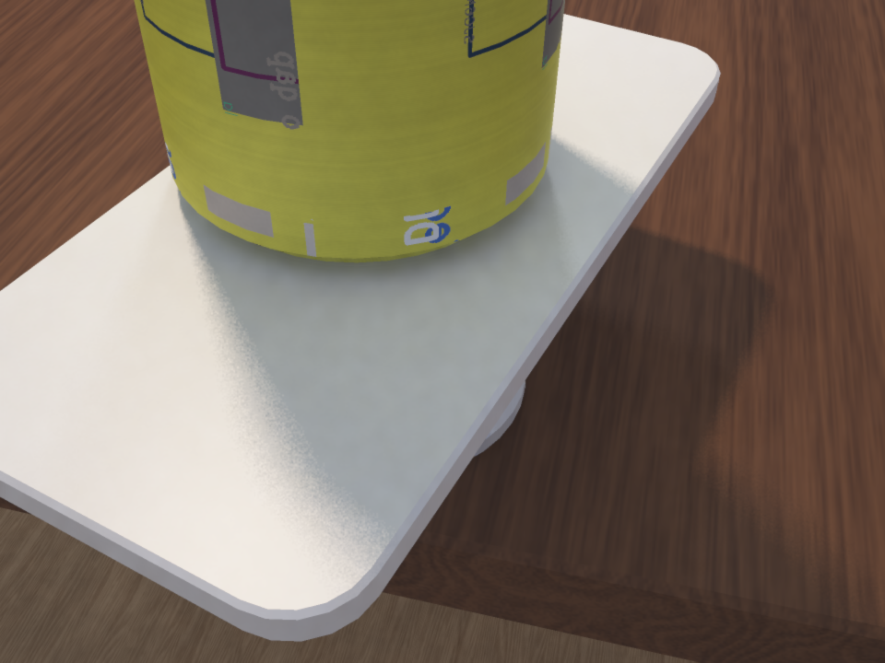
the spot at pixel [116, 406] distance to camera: 165mm
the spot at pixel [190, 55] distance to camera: 165mm
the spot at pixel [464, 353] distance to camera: 175mm
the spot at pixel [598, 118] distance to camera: 234mm
